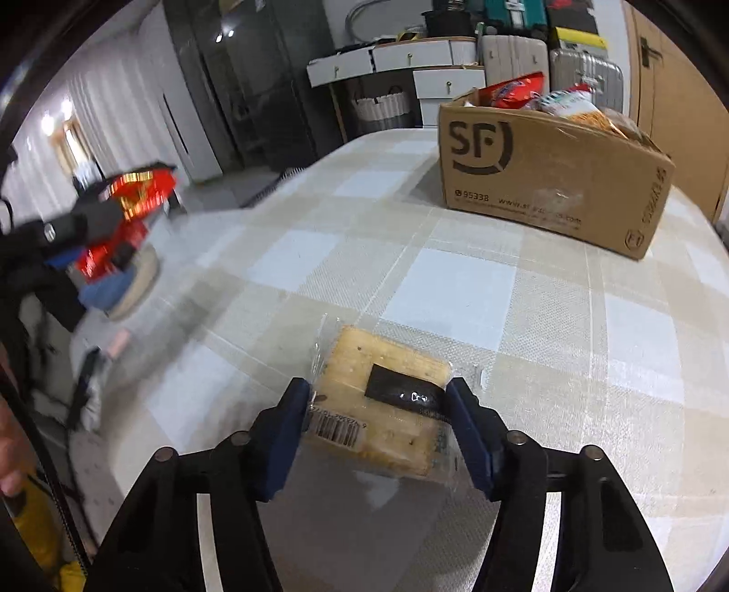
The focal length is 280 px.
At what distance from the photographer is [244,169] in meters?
2.348

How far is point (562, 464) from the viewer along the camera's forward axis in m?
0.064

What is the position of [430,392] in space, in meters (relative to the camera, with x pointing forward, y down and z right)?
(0.121, 0.034, 0.024)

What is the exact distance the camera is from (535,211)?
21.3 centimetres

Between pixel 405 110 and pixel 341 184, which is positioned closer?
pixel 341 184

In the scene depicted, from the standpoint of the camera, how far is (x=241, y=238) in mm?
315

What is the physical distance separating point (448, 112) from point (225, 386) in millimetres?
278

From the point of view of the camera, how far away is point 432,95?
117.3 cm

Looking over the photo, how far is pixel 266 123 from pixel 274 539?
8.121 feet

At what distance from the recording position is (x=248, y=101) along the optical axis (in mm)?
1600

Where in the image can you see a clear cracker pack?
(387, 405)

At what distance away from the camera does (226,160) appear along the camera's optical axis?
232.7 centimetres

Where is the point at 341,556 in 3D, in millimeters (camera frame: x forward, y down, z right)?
(100, 118, -17)

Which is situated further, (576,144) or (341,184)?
(341,184)

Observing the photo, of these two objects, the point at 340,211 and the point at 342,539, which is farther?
the point at 340,211

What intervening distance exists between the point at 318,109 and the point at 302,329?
6.656ft

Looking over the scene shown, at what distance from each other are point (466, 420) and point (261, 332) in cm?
16.8

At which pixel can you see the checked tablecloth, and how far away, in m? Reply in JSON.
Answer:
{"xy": [446, 291], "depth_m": 0.198}

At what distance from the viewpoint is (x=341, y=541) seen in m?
0.105
